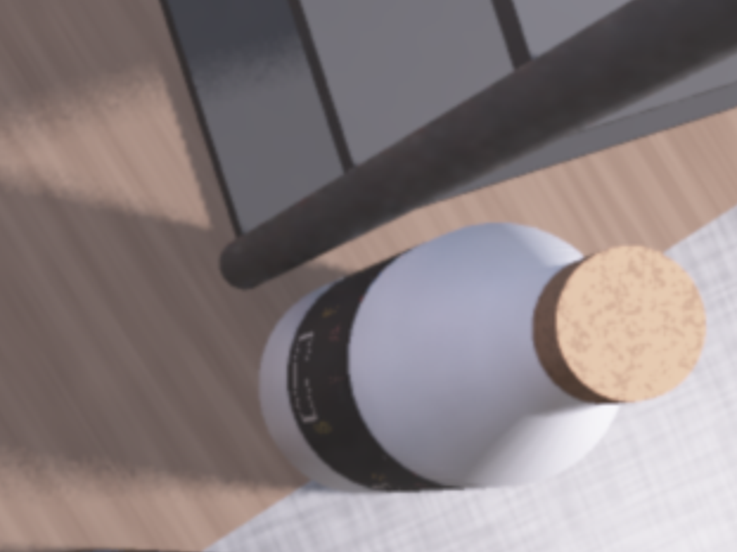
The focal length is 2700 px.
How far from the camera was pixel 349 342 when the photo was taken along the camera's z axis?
628 mm

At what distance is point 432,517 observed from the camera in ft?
2.455

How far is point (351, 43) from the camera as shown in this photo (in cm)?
59.9

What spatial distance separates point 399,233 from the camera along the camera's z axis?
2.467 feet

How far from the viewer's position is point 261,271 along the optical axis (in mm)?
697
